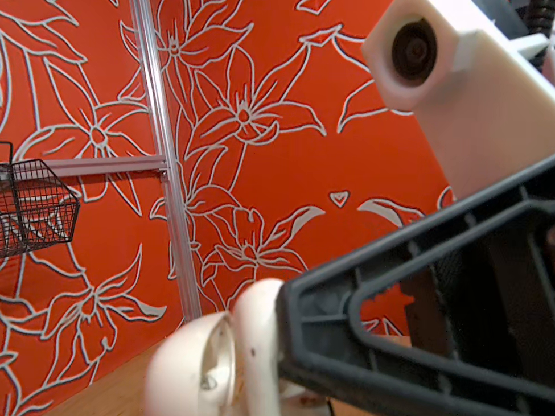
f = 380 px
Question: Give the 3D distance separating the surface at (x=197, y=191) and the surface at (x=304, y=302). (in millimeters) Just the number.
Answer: 933

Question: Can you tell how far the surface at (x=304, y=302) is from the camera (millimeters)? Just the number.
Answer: 71

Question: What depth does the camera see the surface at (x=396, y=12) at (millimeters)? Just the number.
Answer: 135

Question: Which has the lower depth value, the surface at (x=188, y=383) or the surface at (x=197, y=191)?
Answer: surface at (x=188, y=383)

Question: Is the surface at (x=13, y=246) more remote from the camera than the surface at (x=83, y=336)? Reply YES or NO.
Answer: NO

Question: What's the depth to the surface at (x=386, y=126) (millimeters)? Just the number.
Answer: 753

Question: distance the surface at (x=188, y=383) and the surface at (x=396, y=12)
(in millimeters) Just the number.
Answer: 128

